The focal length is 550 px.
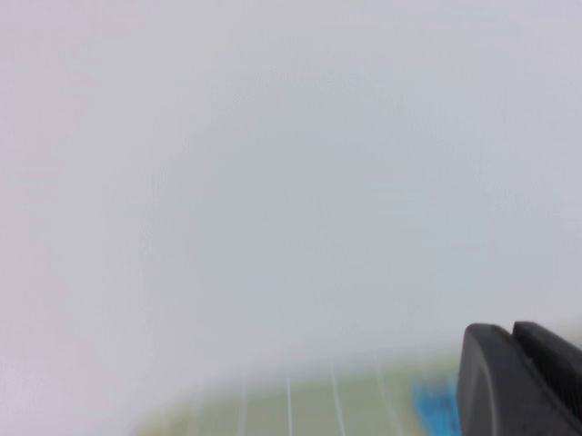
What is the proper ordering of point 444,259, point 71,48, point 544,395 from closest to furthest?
point 544,395, point 71,48, point 444,259

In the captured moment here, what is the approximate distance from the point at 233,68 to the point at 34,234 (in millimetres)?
281

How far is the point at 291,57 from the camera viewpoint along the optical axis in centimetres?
57.5

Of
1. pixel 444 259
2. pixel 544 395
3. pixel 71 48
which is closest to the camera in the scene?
pixel 544 395

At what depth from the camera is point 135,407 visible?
0.637 meters

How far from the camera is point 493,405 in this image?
84 mm

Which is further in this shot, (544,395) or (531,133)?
(531,133)

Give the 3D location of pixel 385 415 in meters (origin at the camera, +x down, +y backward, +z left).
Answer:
(0.180, -0.519, -0.086)

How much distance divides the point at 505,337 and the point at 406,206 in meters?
0.519

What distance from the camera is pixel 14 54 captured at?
563 mm

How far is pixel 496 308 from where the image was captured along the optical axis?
63.6 centimetres

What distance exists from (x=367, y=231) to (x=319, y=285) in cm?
8.2

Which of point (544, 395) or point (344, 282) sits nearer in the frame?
point (544, 395)

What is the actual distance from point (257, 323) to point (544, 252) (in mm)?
333

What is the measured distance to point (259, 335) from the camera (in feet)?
2.072

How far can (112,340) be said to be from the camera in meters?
0.627

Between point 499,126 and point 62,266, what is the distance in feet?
1.641

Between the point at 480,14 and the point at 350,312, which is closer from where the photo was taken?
the point at 480,14

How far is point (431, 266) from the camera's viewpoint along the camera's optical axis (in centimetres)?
62.7

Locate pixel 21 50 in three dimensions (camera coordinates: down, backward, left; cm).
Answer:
(-17.4, -56.2, 27.3)

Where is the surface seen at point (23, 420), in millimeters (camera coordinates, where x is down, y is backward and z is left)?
(225, -635, 307)

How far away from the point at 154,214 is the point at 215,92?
0.488 ft

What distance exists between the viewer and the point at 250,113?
588mm
